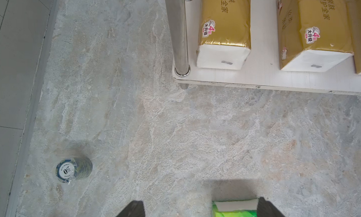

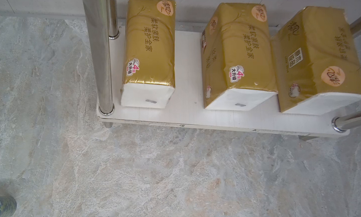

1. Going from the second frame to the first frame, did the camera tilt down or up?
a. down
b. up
a
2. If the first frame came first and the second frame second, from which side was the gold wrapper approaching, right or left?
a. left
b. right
b
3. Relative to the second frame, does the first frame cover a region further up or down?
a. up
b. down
b
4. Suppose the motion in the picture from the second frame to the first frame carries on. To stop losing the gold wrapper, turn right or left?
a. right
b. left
a
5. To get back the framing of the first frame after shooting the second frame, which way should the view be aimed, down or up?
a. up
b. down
b
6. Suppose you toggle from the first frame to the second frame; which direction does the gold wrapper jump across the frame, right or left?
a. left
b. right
a
